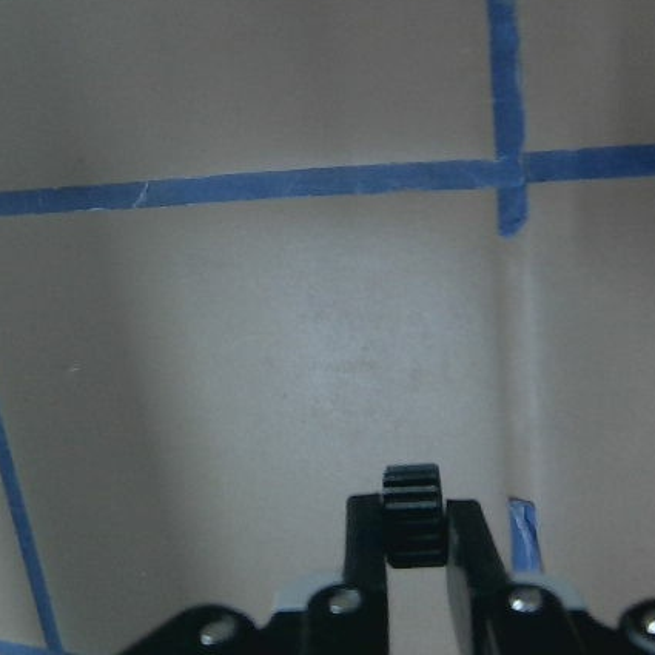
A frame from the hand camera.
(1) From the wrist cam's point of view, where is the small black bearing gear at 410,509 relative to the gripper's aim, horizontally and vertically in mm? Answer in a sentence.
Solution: Relative to where the gripper currently aims, the small black bearing gear at 410,509 lies 2 mm to the left and 14 mm up.
